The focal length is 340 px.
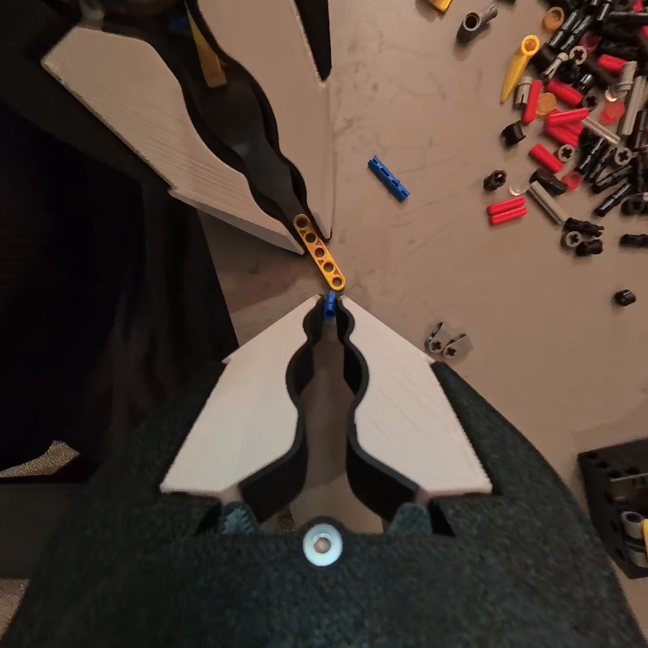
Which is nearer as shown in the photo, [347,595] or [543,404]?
[347,595]

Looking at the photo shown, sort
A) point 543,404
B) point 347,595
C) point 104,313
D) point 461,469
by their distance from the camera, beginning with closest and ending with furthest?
point 347,595
point 461,469
point 543,404
point 104,313

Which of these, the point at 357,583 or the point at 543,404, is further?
the point at 543,404

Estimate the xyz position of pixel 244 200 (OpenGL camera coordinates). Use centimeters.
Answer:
(-2.9, 4.5, -12.6)

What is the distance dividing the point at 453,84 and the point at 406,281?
0.295 ft

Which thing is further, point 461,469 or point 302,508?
point 302,508

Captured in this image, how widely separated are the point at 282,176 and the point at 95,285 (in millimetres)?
190

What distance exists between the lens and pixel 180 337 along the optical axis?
11.57 inches

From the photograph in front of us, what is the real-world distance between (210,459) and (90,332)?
25.9 cm

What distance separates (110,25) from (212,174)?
0.041 meters

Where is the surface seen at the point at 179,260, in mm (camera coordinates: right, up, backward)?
(-120, 53, -287)

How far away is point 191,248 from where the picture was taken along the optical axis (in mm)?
287

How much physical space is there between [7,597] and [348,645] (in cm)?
170.6

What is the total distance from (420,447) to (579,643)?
0.035 meters

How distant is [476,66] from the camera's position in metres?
0.152

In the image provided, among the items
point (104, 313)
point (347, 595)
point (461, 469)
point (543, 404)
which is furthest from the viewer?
point (104, 313)

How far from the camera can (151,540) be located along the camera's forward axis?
5.6 centimetres

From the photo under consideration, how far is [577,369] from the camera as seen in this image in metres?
0.170

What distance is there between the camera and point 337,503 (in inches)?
7.44

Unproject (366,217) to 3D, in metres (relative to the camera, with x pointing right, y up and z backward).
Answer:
(0.021, 0.052, -0.165)

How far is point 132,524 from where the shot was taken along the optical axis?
0.058 m

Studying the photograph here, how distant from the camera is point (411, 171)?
16.0cm

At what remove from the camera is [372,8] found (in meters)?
0.151
